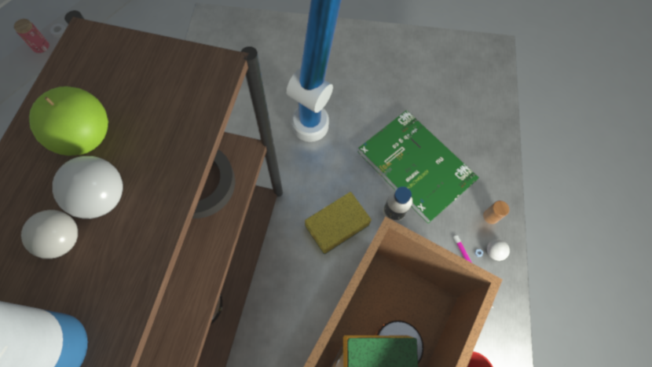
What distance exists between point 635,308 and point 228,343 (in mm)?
1369

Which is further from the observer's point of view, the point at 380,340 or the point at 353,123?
the point at 353,123

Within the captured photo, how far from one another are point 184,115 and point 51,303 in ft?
0.708

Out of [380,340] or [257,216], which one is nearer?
[380,340]

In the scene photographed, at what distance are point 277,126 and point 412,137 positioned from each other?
29.3 centimetres

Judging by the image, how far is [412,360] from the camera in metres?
0.696

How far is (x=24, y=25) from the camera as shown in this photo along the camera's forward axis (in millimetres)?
1645

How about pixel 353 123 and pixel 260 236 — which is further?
pixel 353 123

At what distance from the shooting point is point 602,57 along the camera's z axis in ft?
5.992

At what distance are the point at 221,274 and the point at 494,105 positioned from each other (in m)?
0.716

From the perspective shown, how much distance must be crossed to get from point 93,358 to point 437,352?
0.569 meters

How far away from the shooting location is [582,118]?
1.713 metres

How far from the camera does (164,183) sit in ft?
1.405

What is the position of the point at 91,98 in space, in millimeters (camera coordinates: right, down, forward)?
(-224, -81, 411)

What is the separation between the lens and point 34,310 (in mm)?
323

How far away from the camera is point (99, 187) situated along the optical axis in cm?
37.5

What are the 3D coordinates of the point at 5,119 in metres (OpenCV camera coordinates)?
(-1.235, -0.248, 1.650)

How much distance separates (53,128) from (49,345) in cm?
18.8

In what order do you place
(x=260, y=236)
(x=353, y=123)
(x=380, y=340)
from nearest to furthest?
(x=380, y=340) < (x=260, y=236) < (x=353, y=123)

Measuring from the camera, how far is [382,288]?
2.707ft

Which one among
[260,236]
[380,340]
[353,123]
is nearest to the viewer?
[380,340]

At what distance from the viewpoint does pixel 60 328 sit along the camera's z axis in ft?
1.102

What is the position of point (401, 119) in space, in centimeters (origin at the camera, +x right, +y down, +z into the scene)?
(16.2, -13.8, 94.6)
